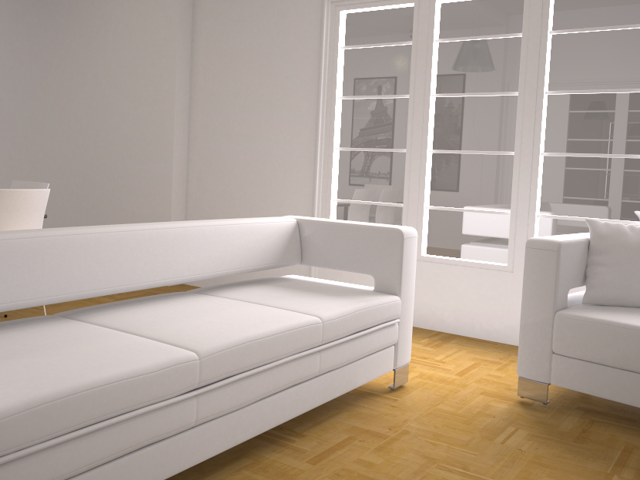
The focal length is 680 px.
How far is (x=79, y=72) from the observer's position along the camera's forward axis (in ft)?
22.1

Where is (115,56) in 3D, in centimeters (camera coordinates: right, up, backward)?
(-197, 177, -645)

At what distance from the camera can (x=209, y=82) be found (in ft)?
19.9

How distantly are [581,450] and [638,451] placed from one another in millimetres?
254

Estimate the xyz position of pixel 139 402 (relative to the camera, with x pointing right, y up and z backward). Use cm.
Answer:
(-54, -48, -204)

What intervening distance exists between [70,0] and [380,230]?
491 cm

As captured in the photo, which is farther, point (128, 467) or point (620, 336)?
point (620, 336)

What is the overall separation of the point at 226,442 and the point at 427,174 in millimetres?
3047

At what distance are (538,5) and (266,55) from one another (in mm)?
2250

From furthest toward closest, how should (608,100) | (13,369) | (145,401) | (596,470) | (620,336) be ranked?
1. (608,100)
2. (620,336)
3. (596,470)
4. (145,401)
5. (13,369)

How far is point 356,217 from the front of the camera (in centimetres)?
537

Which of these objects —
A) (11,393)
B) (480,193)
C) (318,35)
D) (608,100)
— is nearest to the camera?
(11,393)

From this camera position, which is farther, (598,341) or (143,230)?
(598,341)

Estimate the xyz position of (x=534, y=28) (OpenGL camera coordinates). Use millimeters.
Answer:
(1415, 1396, -4498)

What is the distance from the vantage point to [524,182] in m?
4.61

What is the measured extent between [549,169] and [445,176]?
73cm

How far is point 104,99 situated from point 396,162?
10.3 feet

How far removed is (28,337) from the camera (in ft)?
7.45

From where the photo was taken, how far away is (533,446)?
2.97 meters

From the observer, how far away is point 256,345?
8.20ft

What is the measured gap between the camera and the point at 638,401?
3154mm

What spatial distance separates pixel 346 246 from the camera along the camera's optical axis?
366 centimetres

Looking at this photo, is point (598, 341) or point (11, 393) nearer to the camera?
point (11, 393)
